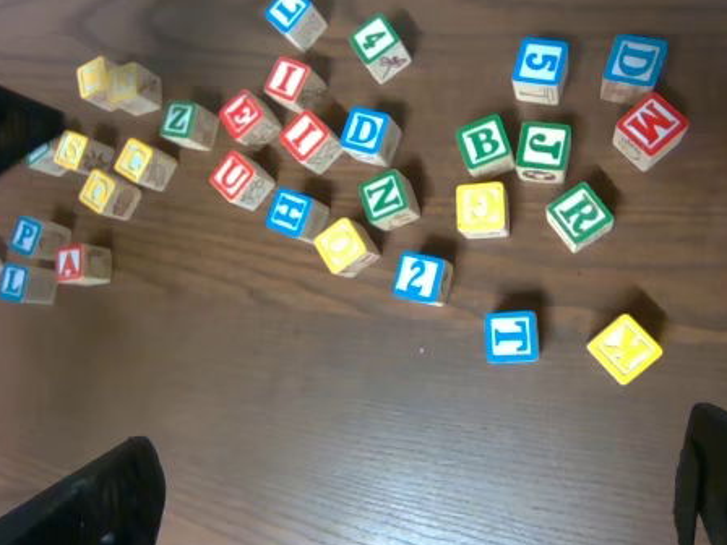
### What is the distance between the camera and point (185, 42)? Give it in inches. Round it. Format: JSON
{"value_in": 19}

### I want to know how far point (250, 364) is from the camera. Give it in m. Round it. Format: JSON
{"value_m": 0.41}

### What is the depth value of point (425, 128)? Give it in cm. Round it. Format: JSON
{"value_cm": 38}

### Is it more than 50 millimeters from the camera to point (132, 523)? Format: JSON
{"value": true}

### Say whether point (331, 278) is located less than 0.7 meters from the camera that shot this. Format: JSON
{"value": true}

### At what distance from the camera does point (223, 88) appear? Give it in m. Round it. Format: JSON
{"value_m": 0.45}

